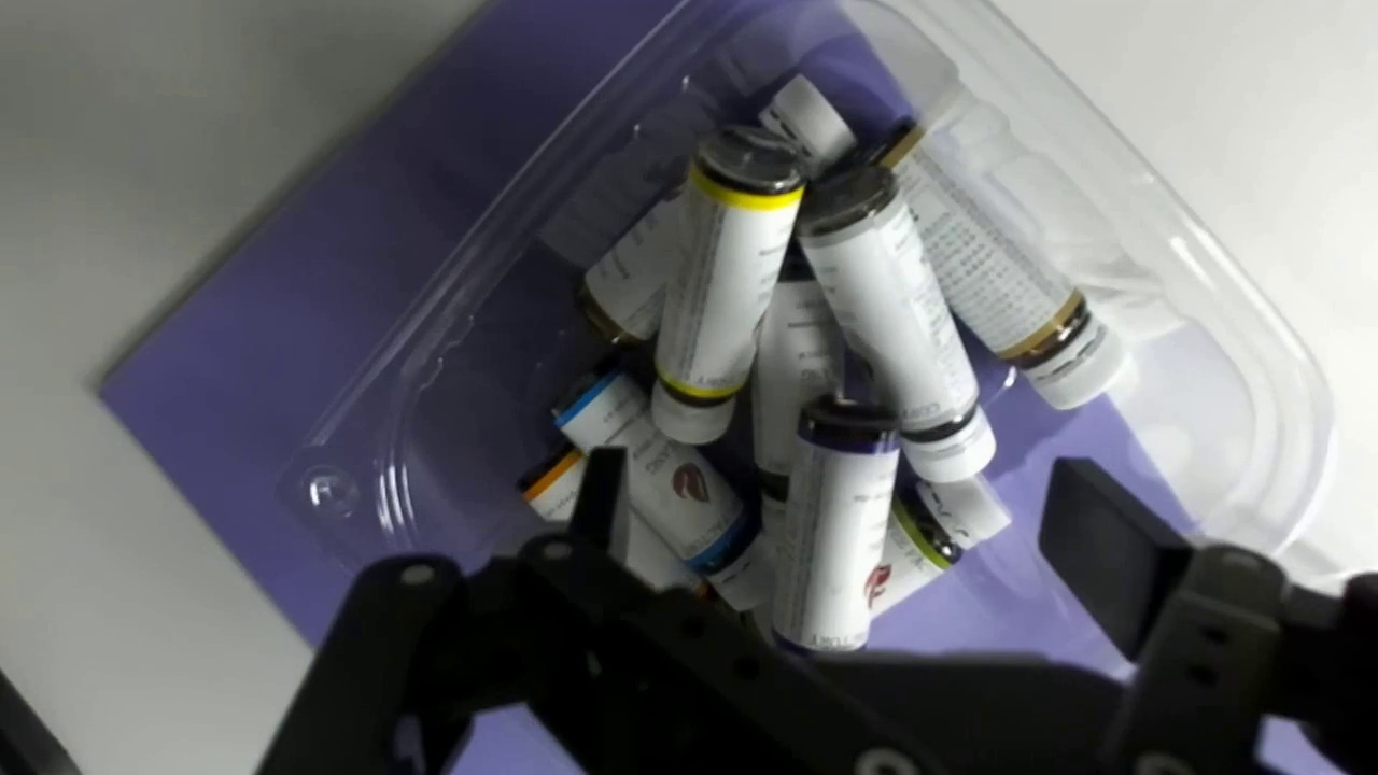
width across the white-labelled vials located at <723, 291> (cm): 2
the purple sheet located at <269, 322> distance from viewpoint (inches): 10
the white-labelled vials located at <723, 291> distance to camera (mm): 169
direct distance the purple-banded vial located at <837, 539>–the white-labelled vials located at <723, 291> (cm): 6
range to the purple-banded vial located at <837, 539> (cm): 18
